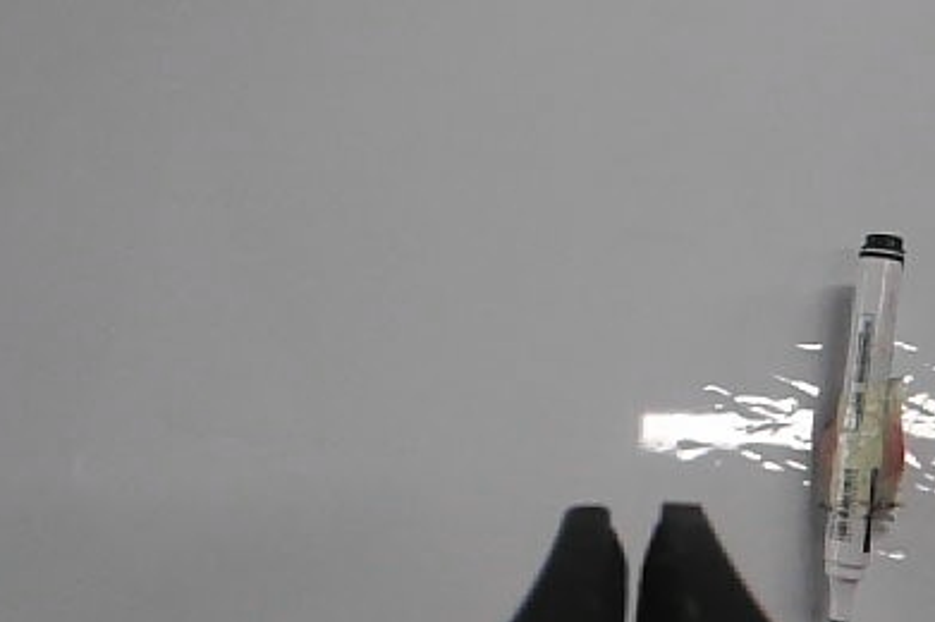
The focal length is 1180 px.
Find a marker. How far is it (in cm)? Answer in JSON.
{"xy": [862, 496], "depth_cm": 39.0}
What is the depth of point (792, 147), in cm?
43.7
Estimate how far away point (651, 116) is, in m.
0.436
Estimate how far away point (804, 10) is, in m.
0.448
